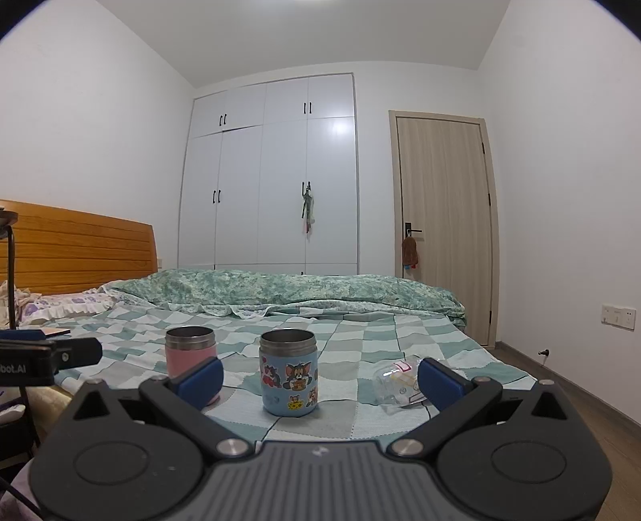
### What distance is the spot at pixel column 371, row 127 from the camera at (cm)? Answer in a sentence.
The distance between the lens and the spot at pixel column 371, row 127 is 233 cm.

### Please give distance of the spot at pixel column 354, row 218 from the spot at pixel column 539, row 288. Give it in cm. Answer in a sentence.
The segment joining the spot at pixel column 354, row 218 and the spot at pixel column 539, row 288 has a length of 154 cm.

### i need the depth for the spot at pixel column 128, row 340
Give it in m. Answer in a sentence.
From where the picture was taken, the spot at pixel column 128, row 340 is about 0.73 m away.

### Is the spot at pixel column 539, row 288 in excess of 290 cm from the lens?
No

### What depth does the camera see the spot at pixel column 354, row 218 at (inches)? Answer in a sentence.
From the viewpoint of this photo, the spot at pixel column 354, row 218 is 94 in away.

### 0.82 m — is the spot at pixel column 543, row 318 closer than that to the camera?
No

